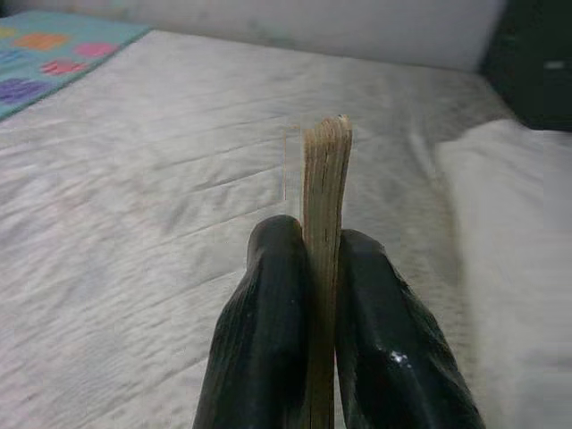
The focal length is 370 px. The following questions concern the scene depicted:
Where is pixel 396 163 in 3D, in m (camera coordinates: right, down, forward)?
(0.235, -0.112, 0.797)

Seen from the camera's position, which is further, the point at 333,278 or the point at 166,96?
the point at 166,96

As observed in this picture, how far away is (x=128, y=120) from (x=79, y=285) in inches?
18.57

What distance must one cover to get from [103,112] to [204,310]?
616mm

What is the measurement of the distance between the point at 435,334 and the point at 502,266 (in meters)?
0.440

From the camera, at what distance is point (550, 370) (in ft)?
1.118

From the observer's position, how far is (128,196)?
630 mm

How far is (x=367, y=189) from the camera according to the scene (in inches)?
28.01

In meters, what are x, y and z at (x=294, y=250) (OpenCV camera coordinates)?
(0.001, 0.008, 0.082)

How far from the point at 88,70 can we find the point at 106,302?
82.2cm

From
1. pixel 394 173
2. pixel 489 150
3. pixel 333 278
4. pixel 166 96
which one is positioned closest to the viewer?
pixel 333 278

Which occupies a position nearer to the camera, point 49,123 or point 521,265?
point 521,265

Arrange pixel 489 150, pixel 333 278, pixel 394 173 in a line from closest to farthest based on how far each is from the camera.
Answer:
pixel 333 278 < pixel 489 150 < pixel 394 173

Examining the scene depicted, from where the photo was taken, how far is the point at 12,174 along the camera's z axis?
2.132 feet

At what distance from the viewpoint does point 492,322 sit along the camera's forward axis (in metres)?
0.400

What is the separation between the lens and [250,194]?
66.2cm

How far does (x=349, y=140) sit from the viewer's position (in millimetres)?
85

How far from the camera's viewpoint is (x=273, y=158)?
76.0 centimetres

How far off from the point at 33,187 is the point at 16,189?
1.02 inches

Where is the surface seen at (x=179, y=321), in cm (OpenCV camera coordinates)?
(-13.8, 13.5, 45.6)

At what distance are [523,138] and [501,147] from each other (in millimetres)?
55

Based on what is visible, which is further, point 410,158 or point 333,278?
point 410,158

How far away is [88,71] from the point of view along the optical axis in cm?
100.6
